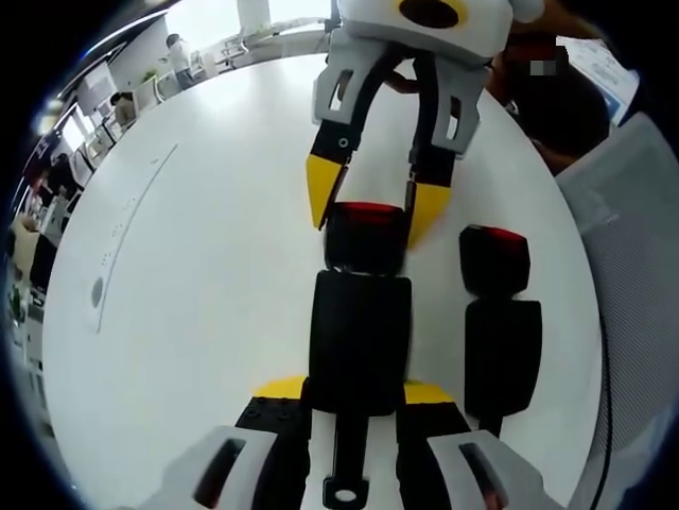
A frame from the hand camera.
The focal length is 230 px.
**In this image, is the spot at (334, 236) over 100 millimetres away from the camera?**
Yes

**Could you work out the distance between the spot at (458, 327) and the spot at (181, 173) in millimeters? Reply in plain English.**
It comes to 324 millimetres.

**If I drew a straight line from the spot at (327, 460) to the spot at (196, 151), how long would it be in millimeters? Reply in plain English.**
Around 350 millimetres, point to point.

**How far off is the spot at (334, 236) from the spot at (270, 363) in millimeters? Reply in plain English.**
It comes to 90 millimetres.

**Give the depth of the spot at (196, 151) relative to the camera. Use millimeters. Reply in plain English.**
213 millimetres from the camera.

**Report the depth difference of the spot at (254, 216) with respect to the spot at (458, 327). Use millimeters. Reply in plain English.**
33 millimetres farther.

